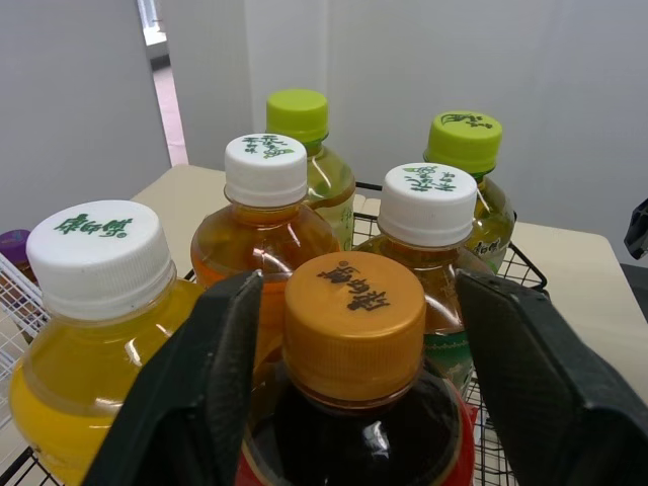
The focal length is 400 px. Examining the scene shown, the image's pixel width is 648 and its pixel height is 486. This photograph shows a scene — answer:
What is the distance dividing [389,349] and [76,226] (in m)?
0.08

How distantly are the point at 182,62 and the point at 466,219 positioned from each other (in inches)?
32.87

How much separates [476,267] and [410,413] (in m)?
0.09

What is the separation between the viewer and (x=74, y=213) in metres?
0.11

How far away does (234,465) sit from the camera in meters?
0.07

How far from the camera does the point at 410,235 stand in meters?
0.13

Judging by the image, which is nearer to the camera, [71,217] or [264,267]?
[71,217]

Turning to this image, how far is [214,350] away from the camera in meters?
0.07

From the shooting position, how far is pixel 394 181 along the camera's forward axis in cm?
13.1

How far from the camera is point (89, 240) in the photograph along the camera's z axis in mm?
96

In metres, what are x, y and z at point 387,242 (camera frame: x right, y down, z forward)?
(0.022, -0.001, 0.144)

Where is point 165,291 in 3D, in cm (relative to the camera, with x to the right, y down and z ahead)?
(-4.4, 1.3, 10.9)

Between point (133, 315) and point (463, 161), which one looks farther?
point (463, 161)

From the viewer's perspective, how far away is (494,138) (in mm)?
165

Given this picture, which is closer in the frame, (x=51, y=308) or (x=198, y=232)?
(x=51, y=308)

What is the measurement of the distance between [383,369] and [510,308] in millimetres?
27

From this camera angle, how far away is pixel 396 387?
0.08 metres

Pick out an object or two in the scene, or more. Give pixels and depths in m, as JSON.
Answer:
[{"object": "orange cap", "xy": [352, 323], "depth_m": 0.074}, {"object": "yellow juice bottle", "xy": [96, 333], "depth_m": 0.103}]
